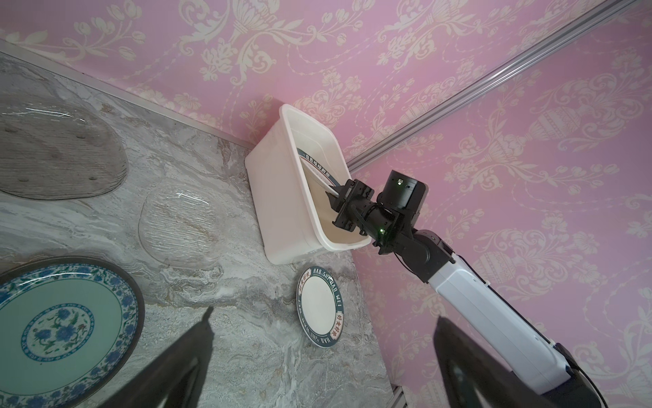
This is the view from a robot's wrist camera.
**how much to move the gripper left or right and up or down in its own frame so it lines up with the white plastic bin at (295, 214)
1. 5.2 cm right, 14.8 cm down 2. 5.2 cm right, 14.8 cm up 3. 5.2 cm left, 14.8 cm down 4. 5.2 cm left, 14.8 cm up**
3. 5.2 cm left, 14.8 cm down

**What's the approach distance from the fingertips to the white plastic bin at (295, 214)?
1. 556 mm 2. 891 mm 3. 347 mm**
3. 347 mm

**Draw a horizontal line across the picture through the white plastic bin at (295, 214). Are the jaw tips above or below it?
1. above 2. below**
2. below

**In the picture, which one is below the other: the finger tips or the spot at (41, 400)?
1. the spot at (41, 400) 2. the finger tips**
1. the spot at (41, 400)

